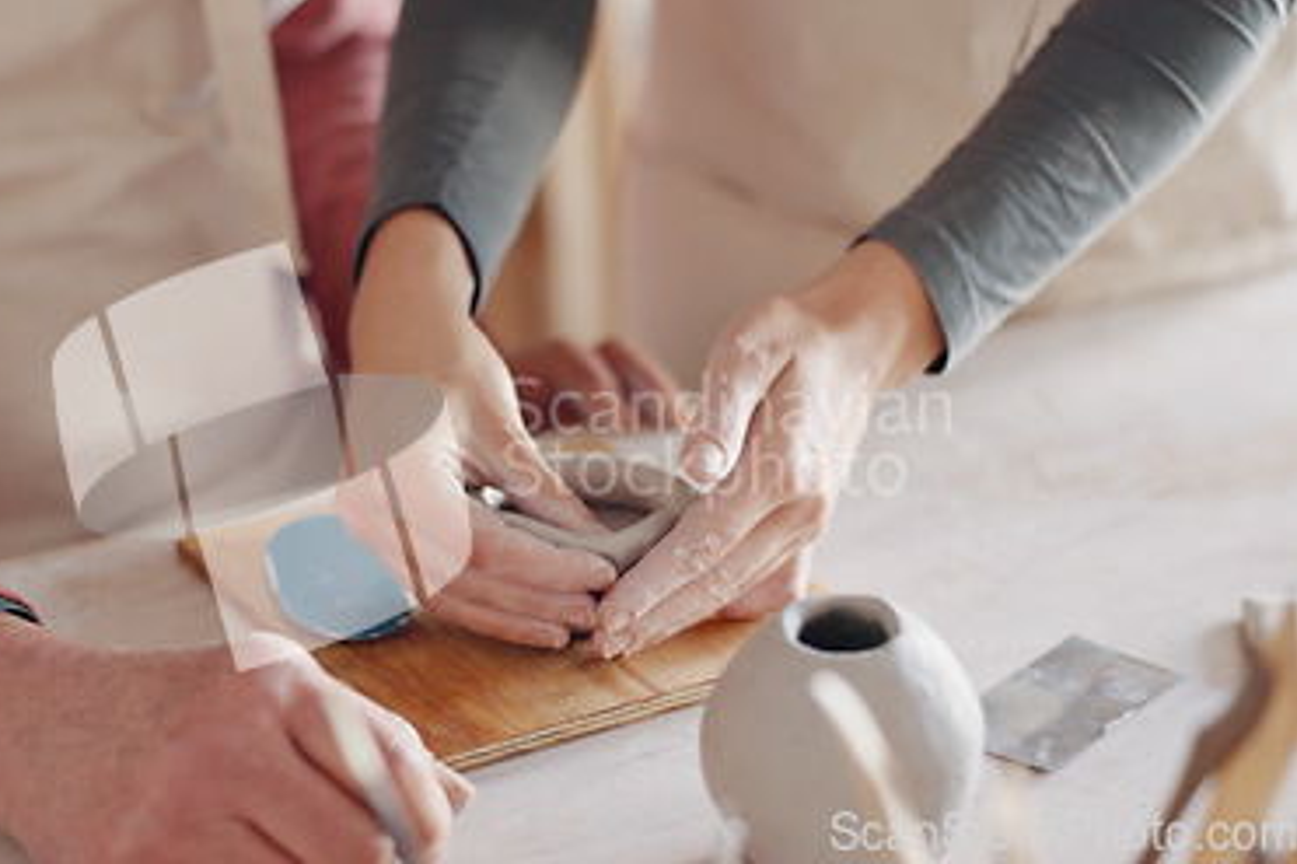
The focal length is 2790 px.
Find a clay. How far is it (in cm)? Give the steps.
Position in the image: (613, 498)
Edges: (484, 501), (697, 498)
Size in the image = sqrt((697 - 484)^2 + (501 - 498)^2) = 213 px
Real size ≈ 8.9 cm
Depth = focal length * real size / size in the image = 2790 * 8.9 / 213 = 116.6 cm
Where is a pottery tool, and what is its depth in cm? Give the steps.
Position in the image: (1068, 704)
Edges: (987, 739), (1165, 669)
Size in the image = sqrt((1165 - 987)^2 + (739 - 669)^2) = 191 px
Real size ≈ 7.4 cm
Depth = focal length * real size / size in the image = 2790 * 7.4 / 191 = 108.1 cm
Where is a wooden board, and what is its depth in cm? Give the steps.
Position in the image: (473, 669)
Edges: (180, 550), (704, 697)
Size in the image = sqrt((704 - 180)^2 + (697 - 550)^2) = 544 px
Real size ≈ 21.6 cm
Depth = focal length * real size / size in the image = 2790 * 21.6 / 544 = 110.8 cm
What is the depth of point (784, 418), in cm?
117.9
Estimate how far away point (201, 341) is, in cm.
121.4
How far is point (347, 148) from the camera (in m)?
1.527
